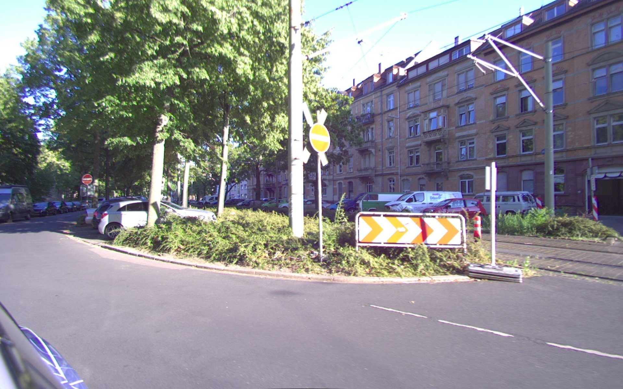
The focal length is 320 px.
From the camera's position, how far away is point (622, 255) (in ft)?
24.2

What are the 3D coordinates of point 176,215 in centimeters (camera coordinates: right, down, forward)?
(-437, 72, 1084)

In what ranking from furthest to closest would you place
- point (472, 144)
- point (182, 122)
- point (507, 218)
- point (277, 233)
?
point (472, 144), point (507, 218), point (182, 122), point (277, 233)

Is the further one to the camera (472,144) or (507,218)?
(472,144)

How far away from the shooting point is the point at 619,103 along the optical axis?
900 inches

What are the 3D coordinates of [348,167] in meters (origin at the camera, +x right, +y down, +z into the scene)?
(6.72, -4.11, 51.96)

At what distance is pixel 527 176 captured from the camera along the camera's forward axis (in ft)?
93.7

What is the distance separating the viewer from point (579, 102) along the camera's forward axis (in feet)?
81.7

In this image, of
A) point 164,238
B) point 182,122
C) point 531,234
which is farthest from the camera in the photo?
point 531,234

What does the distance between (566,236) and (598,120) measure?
65.9 feet

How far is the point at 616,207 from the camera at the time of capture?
27.4 meters

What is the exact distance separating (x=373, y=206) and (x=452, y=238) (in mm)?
16830

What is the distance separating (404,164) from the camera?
4111 centimetres

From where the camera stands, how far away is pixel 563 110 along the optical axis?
85.1ft

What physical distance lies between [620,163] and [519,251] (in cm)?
2346

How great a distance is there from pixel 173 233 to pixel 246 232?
2.04 meters

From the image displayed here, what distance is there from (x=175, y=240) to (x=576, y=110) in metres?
30.4

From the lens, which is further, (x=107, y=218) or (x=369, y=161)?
(x=369, y=161)

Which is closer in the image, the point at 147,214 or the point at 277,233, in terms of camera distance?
the point at 277,233

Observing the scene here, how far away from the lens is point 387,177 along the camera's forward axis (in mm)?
43888

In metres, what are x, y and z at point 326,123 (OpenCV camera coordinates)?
(0.43, -1.46, 6.98)

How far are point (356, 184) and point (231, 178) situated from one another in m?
32.5

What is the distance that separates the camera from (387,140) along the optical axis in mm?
43592
